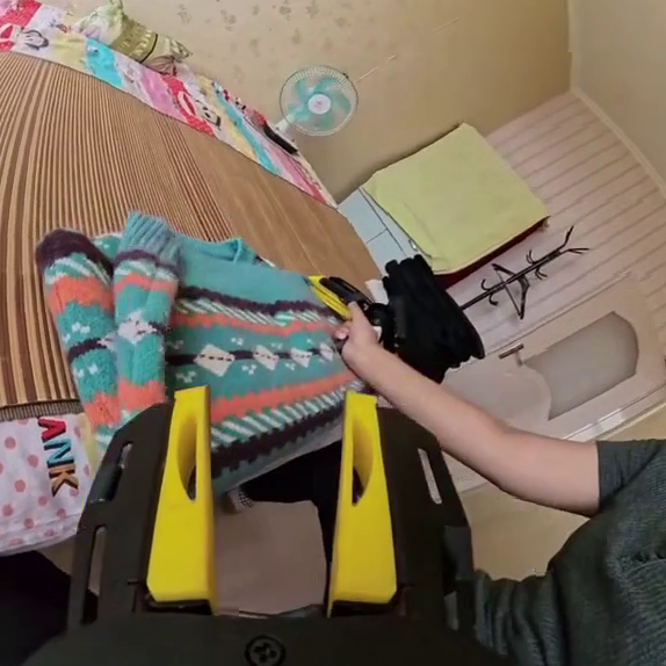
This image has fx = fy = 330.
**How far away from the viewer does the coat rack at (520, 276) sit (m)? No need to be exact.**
Roughly 2.59 metres

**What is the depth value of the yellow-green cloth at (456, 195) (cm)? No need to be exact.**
Roughly 254 centimetres

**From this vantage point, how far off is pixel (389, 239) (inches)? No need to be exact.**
Roughly 107 inches

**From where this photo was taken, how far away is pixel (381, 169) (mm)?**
Roughly 2739 millimetres

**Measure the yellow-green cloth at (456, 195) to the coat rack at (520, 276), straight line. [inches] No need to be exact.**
Roughly 33 inches

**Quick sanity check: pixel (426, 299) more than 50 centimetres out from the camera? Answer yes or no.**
Yes

